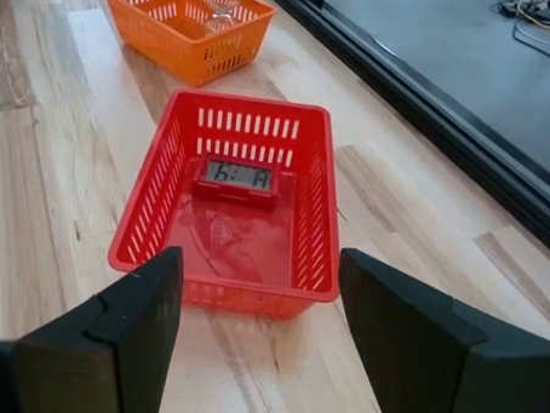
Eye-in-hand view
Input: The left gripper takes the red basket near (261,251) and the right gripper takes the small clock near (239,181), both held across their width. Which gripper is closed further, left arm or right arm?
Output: right arm
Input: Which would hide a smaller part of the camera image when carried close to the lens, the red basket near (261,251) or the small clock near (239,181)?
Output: the small clock
